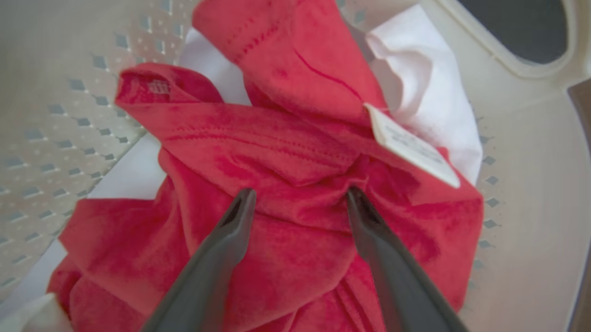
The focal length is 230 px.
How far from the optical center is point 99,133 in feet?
0.39

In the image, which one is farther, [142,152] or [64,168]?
[142,152]

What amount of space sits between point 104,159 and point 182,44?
8.3cm

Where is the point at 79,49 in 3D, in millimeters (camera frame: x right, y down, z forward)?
(-88, -51, 85)

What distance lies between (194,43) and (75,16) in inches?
2.48

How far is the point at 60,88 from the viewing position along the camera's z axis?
87mm

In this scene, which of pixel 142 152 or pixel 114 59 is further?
pixel 142 152

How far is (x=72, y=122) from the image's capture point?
101 mm

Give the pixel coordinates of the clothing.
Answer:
(286,152)

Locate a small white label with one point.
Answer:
[411, 147]

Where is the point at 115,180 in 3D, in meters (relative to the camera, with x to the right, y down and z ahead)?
(-0.113, 0.003, 0.137)

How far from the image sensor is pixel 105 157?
0.13 metres

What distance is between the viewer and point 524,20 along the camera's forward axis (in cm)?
18.7

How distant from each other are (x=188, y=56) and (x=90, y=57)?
2.11 inches

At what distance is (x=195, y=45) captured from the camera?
5.22 inches

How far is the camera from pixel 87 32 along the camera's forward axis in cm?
8.3

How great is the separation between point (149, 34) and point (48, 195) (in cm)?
9.6

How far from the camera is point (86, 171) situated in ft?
0.41

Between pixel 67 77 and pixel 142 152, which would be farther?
pixel 142 152
